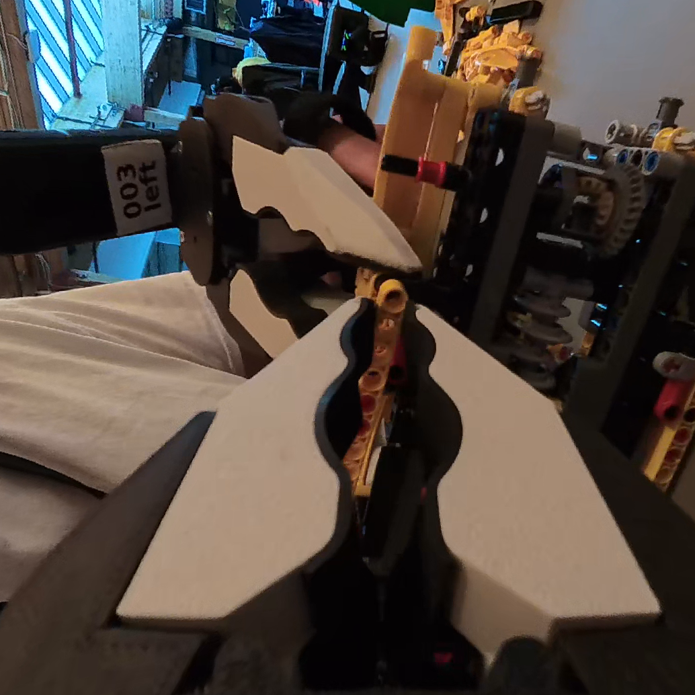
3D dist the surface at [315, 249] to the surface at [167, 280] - 14 inches
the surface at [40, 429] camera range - 16 inches
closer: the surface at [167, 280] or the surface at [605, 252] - the surface at [605, 252]
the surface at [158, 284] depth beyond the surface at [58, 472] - 6 inches
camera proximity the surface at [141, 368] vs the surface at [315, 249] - the surface at [315, 249]
